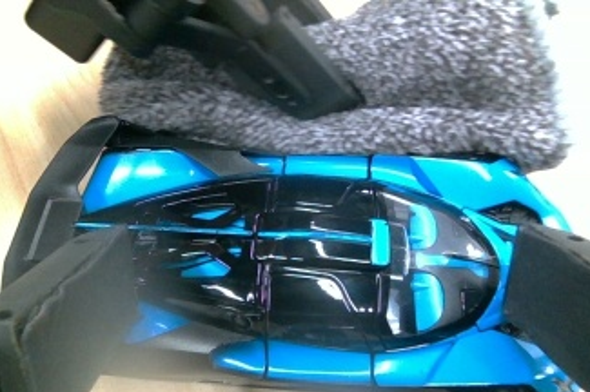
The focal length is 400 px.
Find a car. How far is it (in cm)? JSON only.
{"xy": [324, 262], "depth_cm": 9.0}
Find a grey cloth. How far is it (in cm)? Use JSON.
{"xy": [447, 64], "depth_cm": 10.8}
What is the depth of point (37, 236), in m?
0.100
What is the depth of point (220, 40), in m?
0.094
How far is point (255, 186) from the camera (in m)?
0.104
